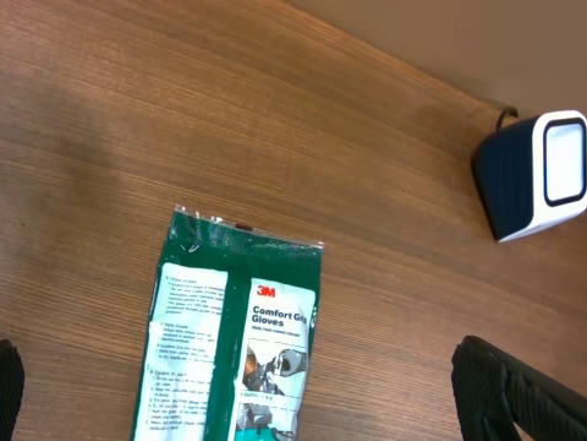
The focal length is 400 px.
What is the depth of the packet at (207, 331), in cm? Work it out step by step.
Actual size ≈ 13.2 cm
Edge pixels: (148, 322), (311, 347)
Apparent size = √((311 − 148)² + (347 − 322)²) = 165 px
Distance = focal length × actual size ÷ apparent size = 400 × 13.2 ÷ 165 = 32.0 cm
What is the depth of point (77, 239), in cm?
29.8
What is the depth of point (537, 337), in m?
0.428
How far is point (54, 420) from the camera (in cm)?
26.3
